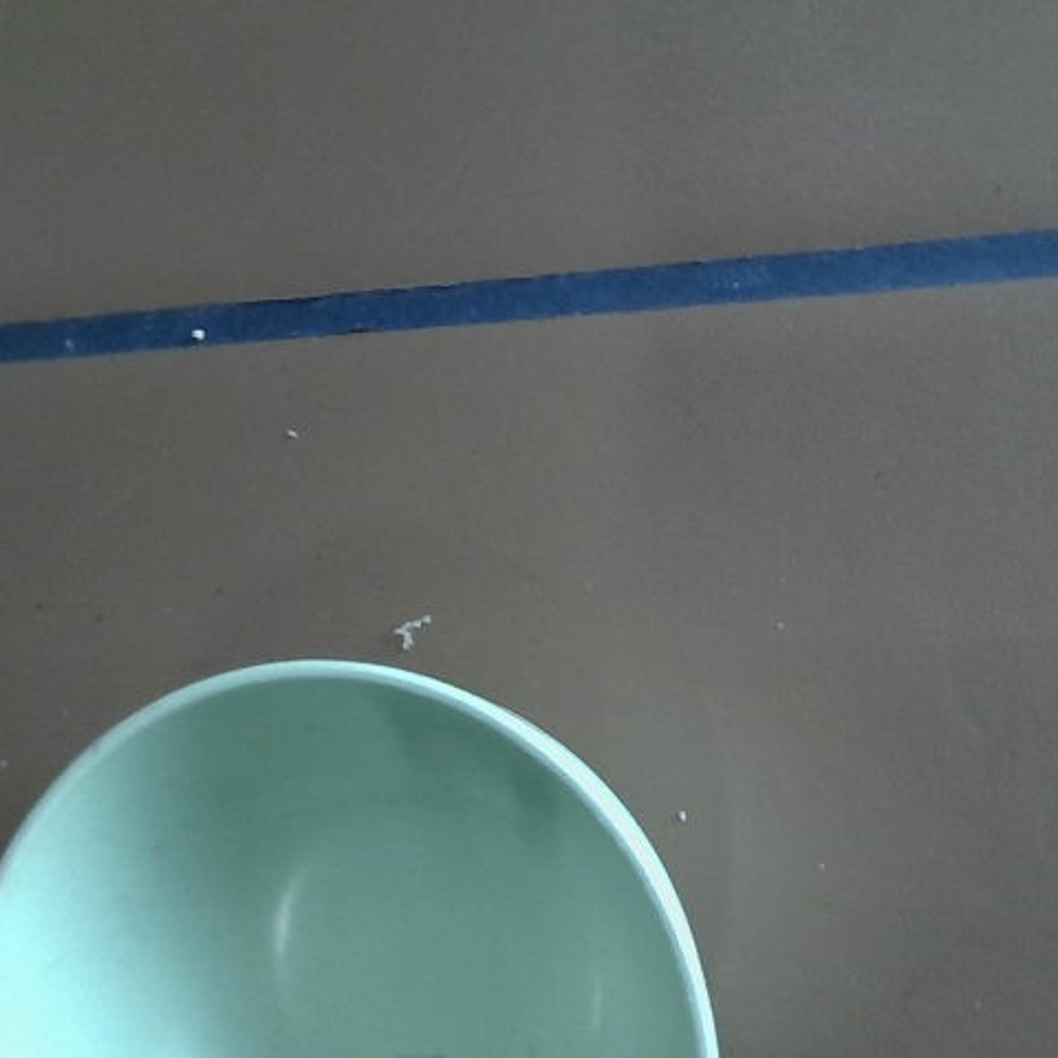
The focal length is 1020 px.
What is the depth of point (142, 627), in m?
0.242
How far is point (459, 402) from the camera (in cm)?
23.3
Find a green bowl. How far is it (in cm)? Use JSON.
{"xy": [309, 858], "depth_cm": 22.0}
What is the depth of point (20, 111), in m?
0.258
